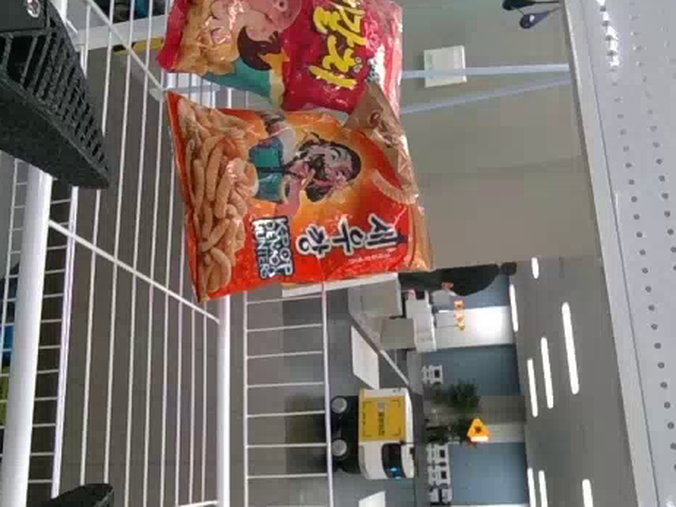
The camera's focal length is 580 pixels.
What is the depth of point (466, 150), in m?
1.614
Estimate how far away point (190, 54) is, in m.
0.464
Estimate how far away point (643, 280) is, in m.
0.485
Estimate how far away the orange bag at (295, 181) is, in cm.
48.9
